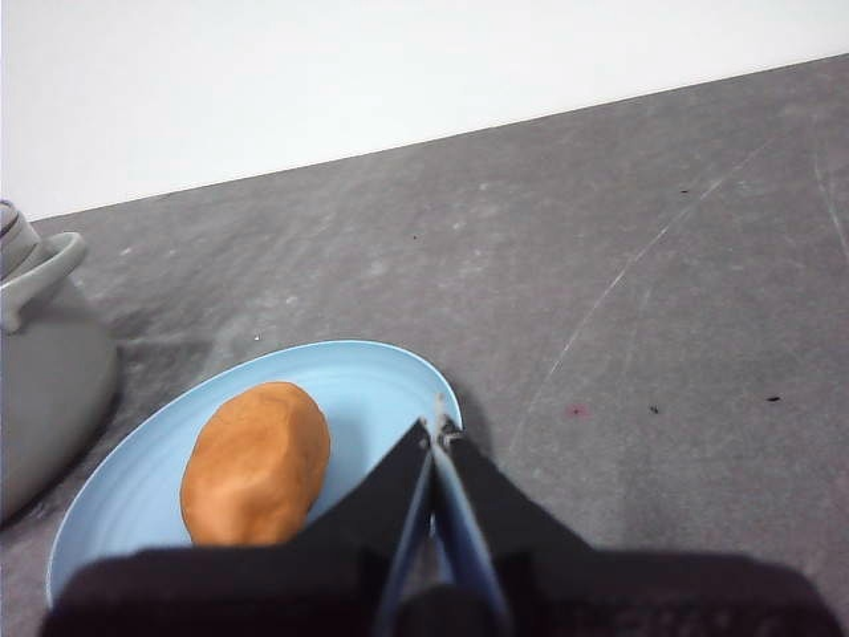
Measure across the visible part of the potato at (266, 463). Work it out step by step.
Physical size ≈ 6.2 cm
Edge pixels: (187, 463), (326, 463)
Apparent size = 326 − 187 = 139 px
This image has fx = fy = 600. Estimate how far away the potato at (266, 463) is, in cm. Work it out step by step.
Distance = focal length × physical size / apparent size = 600 × 6.2 / 139 = 26.8 cm
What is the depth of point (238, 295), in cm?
51.9
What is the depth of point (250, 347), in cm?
44.1
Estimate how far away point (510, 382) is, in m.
0.336
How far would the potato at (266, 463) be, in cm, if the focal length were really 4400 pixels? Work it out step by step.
Distance = focal length × physical size / apparent size = 4400 × 6.2 / 139 = 196.3 cm
